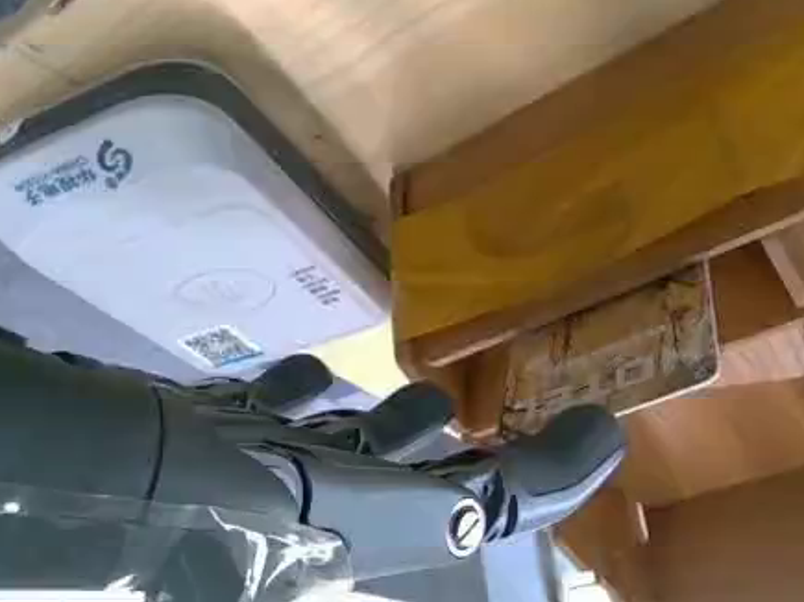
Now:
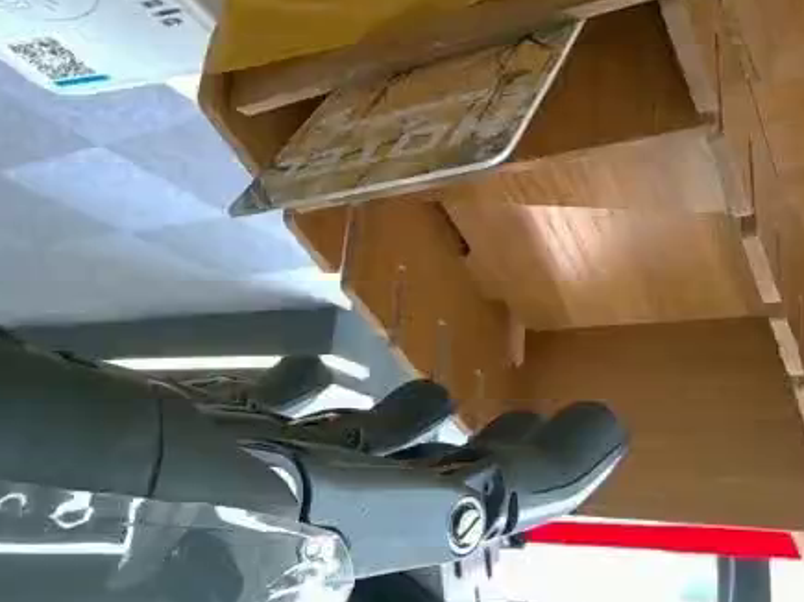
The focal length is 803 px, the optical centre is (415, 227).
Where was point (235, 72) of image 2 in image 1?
[420, 337]
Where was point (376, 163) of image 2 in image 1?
[610, 394]
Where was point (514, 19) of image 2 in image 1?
[651, 267]
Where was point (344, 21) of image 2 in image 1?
[508, 285]
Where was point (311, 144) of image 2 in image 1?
[533, 387]
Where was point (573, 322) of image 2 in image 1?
[684, 493]
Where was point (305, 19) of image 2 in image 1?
[474, 287]
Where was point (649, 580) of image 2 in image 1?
out of view
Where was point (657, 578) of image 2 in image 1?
out of view
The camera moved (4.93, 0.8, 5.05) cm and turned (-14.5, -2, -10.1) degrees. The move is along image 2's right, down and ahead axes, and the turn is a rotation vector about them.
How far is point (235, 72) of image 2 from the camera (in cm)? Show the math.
Same point in image 1: (420, 337)
Lens distortion: small
With the camera's turn undone = (420, 337) rotated by (14.5, 2, 10.1) degrees = (447, 135)
Disparity in x = 447 - 235 = 212 px
Pixels from centre = 447 - 415 = 32 px
Depth = (focal length × move right - pixels from centre × move ahead) / disparity = (803 × 4.93 - 32 × 5.05) / 212 = (3958.79 - 161.6) / 212 = 3797.19 / 212 = 17.9 cm
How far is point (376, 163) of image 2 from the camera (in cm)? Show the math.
Same point in image 1: (610, 394)
Lens distortion: small
With the camera's turn undone = (610, 394) rotated by (14.5, 2, 10.1) degrees = (620, 223)
Disparity in x = 620 - 376 = 244 px
Pixels from centre = 620 - 415 = 205 px
Depth = (focal length × move right - pixels from centre × move ahead) / disparity = (803 × 4.93 - 205 × 5.05) / 244 = (3958.79 - 1035.25) / 244 = 2923.54 / 244 = 12.0 cm
